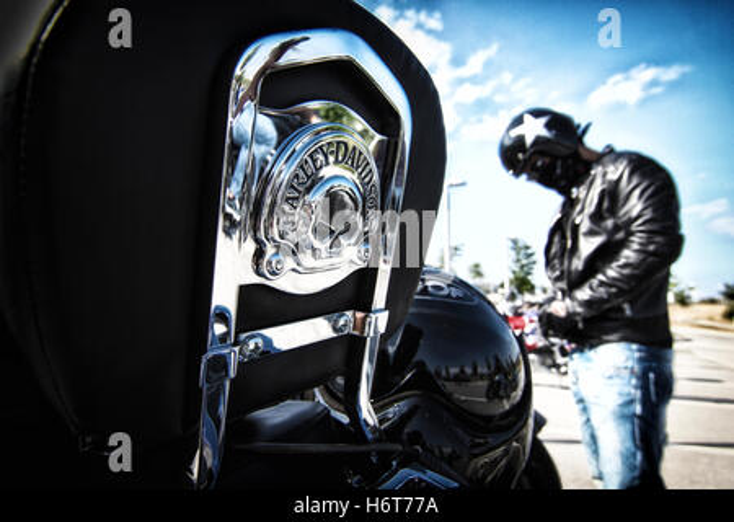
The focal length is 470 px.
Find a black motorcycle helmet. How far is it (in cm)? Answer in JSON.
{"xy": [543, 149], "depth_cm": 136.9}
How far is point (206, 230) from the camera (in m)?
0.41
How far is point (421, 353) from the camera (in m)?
0.71
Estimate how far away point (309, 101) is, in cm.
45.1
